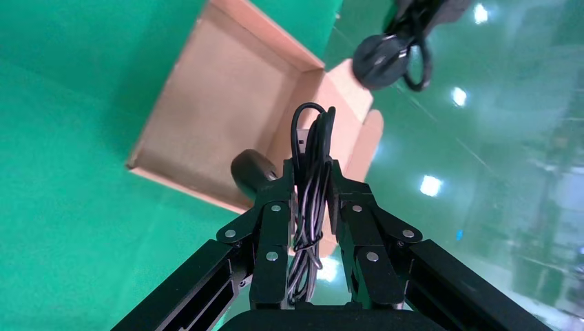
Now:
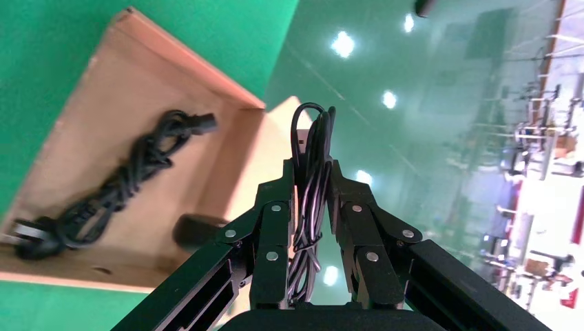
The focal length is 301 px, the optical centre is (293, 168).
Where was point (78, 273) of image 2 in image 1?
[180, 186]
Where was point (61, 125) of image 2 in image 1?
[171, 74]
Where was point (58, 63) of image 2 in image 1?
[171, 28]
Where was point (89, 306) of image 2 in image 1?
[185, 221]
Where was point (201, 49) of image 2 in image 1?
[273, 20]
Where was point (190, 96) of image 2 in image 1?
[263, 59]
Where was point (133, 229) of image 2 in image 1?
[218, 165]
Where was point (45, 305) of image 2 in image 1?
[157, 211]
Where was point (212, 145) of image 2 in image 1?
[280, 102]
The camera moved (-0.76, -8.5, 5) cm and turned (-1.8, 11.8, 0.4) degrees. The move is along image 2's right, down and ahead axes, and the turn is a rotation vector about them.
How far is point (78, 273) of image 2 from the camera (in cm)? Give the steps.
Same point in image 1: (180, 186)
Lens distortion: small
Corrected for the turn = (180, 186) rotated by (1.8, -11.8, -0.4) degrees = (103, 179)
Shift in y = 179 - 273 = -94 px
Pixels from centre = 179 - 168 = 11 px
Depth = (focal length * move down - pixels from centre * move ahead) / shift = (301 * (-8.5) - 11 * 5) / (-94) = (-2558.5 - 55) / (-94) = -2613.5 / (-94) = 27.8 cm
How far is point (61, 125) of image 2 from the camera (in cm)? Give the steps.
Same point in image 1: (171, 74)
Lens distortion: small
Corrected for the turn = (171, 74) rotated by (1.8, -11.8, -0.4) degrees = (88, 53)
Shift in y = 53 - 125 = -72 px
Pixels from centre = 53 - 168 = -115 px
Depth = (focal length * move down - pixels from centre * move ahead) / shift = (301 * (-8.5) - (-115) * 5) / (-72) = (-2558.5 - (-575)) / (-72) = -1983.5 / (-72) = 27.5 cm
